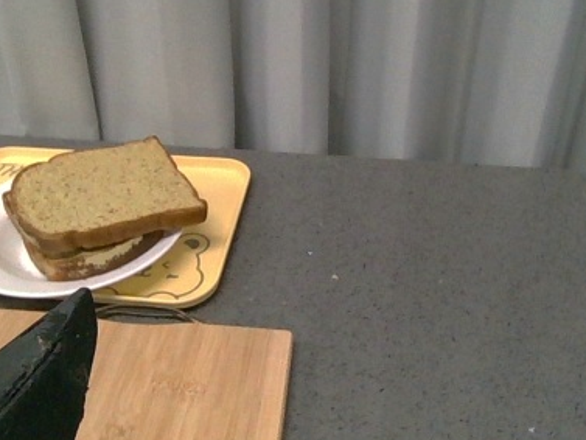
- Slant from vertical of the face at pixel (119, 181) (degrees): 83
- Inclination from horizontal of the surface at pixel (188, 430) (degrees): 1
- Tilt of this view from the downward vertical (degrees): 55
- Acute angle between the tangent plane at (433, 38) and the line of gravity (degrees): 0
